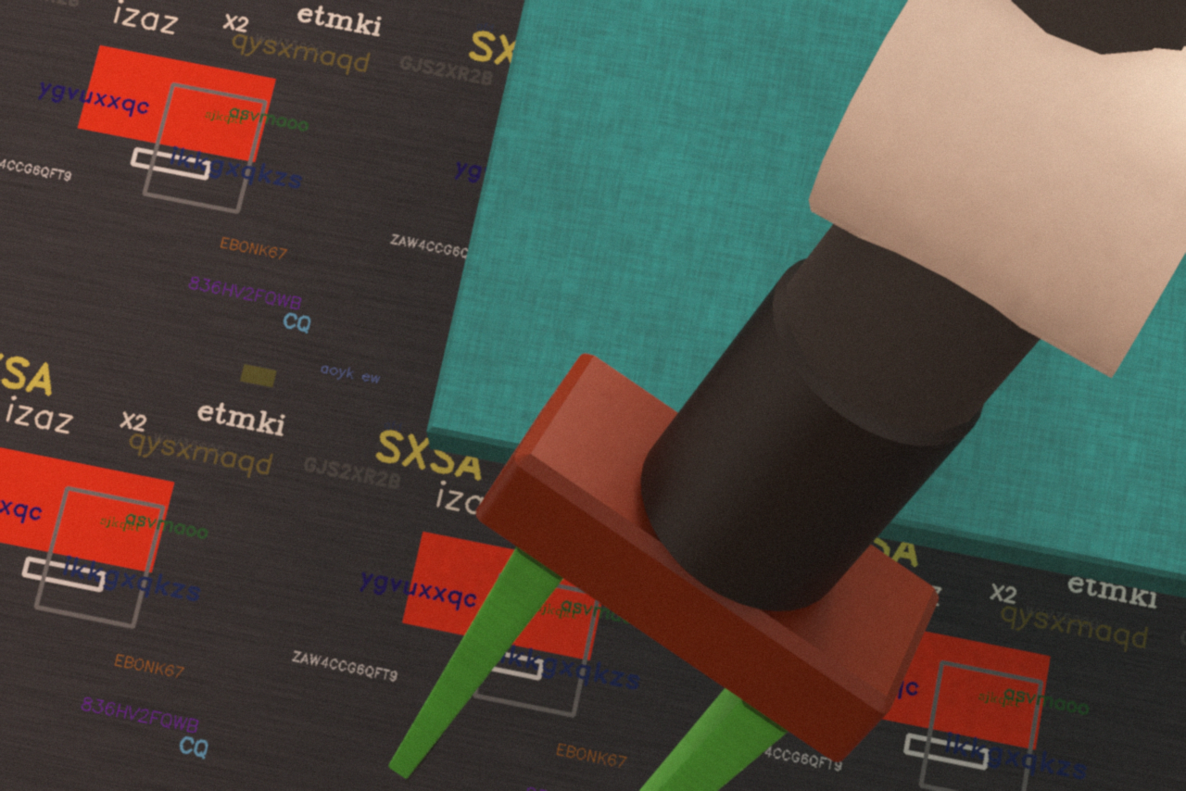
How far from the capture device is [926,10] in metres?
0.642

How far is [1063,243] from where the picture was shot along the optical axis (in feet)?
2.093

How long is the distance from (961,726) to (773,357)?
4.296 ft

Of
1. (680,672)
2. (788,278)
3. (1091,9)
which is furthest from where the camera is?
(680,672)

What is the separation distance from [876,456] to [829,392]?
0.81 inches

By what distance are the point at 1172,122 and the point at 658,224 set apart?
51.5 centimetres

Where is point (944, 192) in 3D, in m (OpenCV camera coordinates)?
(0.078, -0.045, 0.644)

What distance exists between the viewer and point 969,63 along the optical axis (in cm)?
63.8

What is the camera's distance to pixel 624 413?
0.776 metres

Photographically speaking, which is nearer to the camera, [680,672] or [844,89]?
[844,89]

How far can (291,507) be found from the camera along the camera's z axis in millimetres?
2020

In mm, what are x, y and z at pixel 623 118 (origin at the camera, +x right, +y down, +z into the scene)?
(12, -110, 1152)

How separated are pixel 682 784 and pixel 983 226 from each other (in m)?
0.233

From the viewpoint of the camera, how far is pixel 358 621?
199.7 cm

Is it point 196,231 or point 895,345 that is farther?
point 196,231

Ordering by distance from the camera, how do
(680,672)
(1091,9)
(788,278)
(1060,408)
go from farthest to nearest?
(680,672) > (1060,408) > (788,278) > (1091,9)

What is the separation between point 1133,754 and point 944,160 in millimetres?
1395

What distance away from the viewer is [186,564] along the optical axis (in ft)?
6.588

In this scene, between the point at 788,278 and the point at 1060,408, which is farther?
the point at 1060,408

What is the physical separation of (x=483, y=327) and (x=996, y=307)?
48.2cm

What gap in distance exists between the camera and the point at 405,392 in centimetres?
204.3

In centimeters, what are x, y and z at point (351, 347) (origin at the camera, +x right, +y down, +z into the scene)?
(-17.1, -3.4, 205.2)

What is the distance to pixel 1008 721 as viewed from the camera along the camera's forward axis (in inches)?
77.90
